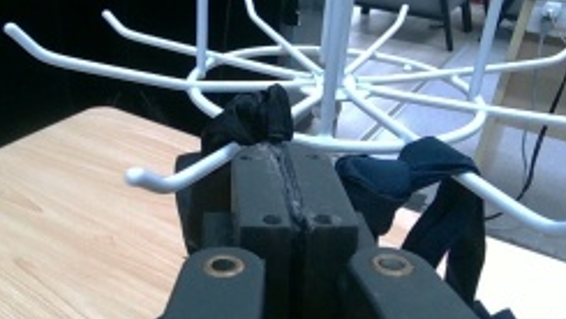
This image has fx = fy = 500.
<question>Measure the straight-line distance from the surface at (453, 58) to the surface at (375, 8). Answer in a sentence.</question>
<answer>That's roughly 2.0 ft.</answer>
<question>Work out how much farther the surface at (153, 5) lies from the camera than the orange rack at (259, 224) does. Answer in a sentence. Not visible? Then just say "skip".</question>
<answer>skip</answer>
